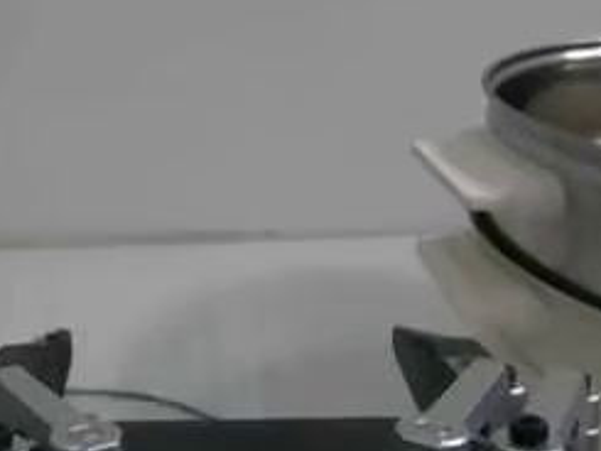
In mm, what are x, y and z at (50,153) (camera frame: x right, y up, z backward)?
(-232, 66, -721)

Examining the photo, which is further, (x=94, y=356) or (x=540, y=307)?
(x=94, y=356)

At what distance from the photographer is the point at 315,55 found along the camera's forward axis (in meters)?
0.718

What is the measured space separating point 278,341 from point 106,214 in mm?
235

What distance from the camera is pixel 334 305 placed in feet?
2.197

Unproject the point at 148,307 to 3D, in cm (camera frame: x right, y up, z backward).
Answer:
(-12.5, -6.6, -65.3)

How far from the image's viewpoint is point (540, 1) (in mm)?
725

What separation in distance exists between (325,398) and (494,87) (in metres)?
0.236

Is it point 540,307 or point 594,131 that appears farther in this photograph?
point 594,131

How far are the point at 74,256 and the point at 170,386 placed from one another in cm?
22.0

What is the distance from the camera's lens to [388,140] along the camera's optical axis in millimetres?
761

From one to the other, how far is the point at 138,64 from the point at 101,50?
0.035 m

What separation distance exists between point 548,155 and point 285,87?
15.05 inches

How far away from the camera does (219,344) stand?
61.0 cm

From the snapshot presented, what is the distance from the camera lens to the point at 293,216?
77.9cm

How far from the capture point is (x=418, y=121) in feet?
2.484

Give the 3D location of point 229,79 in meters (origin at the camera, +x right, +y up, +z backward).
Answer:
(-0.065, 0.131, -0.716)

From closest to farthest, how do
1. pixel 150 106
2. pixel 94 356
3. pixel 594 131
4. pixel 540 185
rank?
pixel 540 185
pixel 594 131
pixel 94 356
pixel 150 106

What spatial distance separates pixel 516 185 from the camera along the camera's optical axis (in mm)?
379

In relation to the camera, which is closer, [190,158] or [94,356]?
[94,356]

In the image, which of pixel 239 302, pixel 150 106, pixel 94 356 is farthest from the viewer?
pixel 150 106

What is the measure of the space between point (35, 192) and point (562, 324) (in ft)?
1.668

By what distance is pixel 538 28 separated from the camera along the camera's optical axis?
0.736 metres
